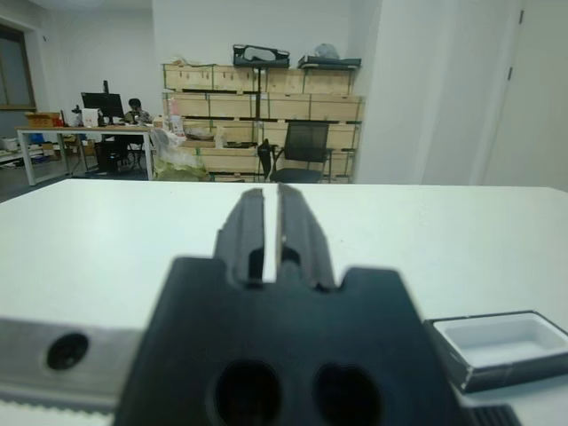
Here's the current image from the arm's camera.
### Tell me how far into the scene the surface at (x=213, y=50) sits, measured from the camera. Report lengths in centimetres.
approximately 284.5 cm

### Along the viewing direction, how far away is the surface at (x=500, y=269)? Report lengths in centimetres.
approximately 31.3 cm

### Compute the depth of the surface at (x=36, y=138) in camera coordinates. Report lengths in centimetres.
approximately 345.7 cm

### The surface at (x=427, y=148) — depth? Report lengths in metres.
approximately 2.344 m

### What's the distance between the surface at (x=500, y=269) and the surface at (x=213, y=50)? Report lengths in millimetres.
approximately 3258 mm

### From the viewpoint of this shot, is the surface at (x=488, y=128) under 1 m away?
no

